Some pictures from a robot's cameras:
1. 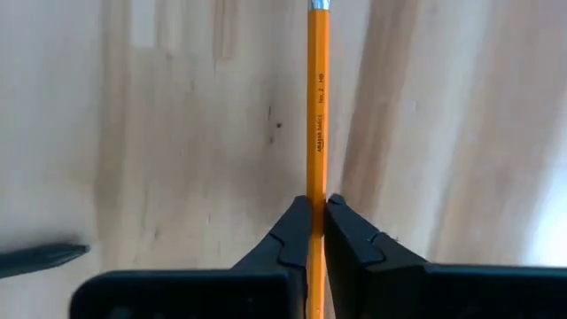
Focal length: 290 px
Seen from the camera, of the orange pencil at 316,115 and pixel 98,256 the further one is pixel 98,256.
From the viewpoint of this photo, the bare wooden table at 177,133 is 11 centimetres away.
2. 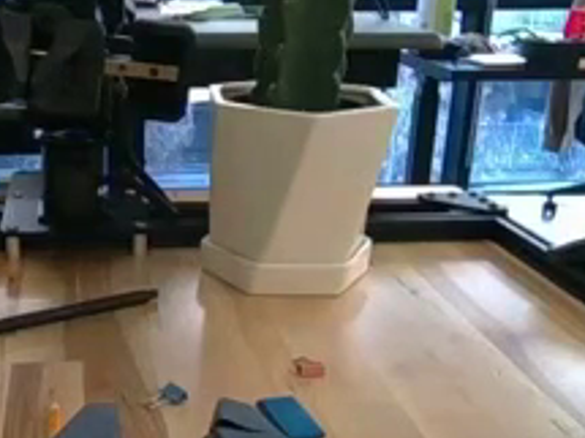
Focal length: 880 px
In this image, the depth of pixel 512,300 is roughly 71 centimetres.
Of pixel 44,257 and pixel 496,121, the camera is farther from pixel 496,121.
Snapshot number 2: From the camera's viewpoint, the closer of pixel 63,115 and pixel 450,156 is pixel 63,115.
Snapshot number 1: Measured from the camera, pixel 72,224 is 11 centimetres away.
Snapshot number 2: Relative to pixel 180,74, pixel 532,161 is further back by 322 centimetres.
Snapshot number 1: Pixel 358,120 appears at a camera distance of 11 centimetres.
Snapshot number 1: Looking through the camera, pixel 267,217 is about 12 centimetres away.
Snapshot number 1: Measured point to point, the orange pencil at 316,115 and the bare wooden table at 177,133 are 5 centimetres apart.
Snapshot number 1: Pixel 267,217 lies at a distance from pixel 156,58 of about 7 centimetres.
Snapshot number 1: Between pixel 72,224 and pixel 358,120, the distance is 12 centimetres.
